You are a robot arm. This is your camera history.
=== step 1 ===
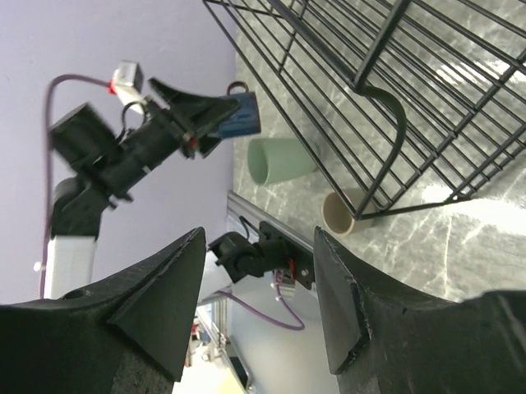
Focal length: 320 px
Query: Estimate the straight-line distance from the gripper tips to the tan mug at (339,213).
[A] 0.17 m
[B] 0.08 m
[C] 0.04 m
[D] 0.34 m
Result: [D]
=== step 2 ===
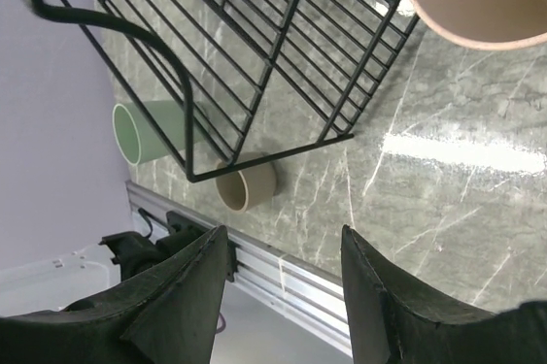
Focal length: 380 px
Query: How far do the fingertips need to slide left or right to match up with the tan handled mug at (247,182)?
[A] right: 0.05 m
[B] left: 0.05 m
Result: [B]
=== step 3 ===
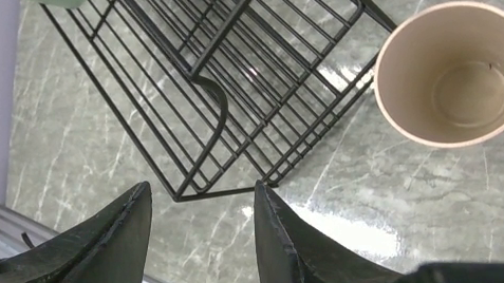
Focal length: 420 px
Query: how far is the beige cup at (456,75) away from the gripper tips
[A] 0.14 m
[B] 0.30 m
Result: [B]
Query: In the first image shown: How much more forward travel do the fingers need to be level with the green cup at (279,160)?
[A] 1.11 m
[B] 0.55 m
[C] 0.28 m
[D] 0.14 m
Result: [C]
